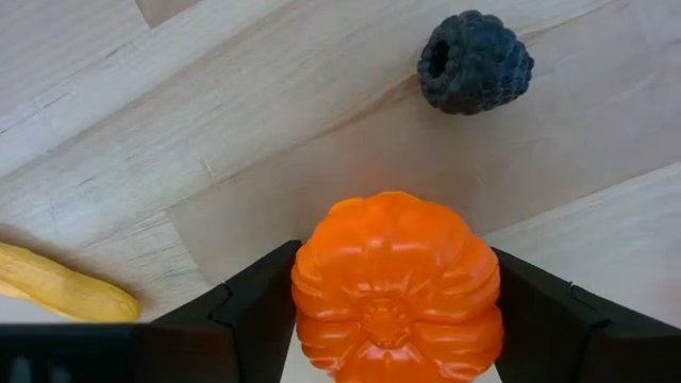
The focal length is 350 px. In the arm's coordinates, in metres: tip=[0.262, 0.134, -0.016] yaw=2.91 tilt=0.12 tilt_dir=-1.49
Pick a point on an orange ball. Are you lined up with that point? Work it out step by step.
Orange ball: pixel (396, 287)
Where the gripper would land: (375, 255)
Error right in the picture ≈ 0.002 m
Error up in the picture ≈ 0.008 m (measured in the arm's xy plane; from this camera angle, the point appears below the landing spot)
Picture right, in the arm's axes = (cos(yaw), sin(yaw)) = (cos(2.91), sin(2.91)) = (-0.973, 0.230)
Picture up, in the arm's axes = (-sin(yaw), cos(yaw)) = (-0.230, -0.973)
Move = error right × picture right + error up × picture up = 0.002 × (-0.973, 0.230) + 0.008 × (-0.230, -0.973) = (-0.004, -0.007) m
New position = tip + move = (0.262, 0.134) + (-0.004, -0.007) = (0.258, 0.127) m
Distance to move = √((-0.004)² + (-0.007)²) = 0.008 m
Lined up (within 0.02 m)? 0.008 < 0.02, so yes
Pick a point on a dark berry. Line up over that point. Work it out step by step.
Dark berry: pixel (475, 62)
Where the gripper would land: (375, 255)
Error right in the picture ≈ 0.018 m
Error up in the picture ≈ 0.055 m
Picture right, in the arm's axes = (cos(yaw), sin(yaw)) = (cos(2.91), sin(2.91)) = (-0.973, 0.230)
Picture up, in the arm's axes = (-sin(yaw), cos(yaw)) = (-0.230, -0.973)
Move = error right × picture right + error up × picture up = 0.018 × (-0.973, 0.230) + 0.055 × (-0.230, -0.973) = (-0.030, -0.049) m
New position = tip + move = (0.262, 0.134) + (-0.030, -0.049) = (0.232, 0.085) m
Distance to move = √((-0.030)² + (-0.049)²) = 0.057 m
Already lined up (within 0.02 m)? 0.057 ≥ 0.02, so no
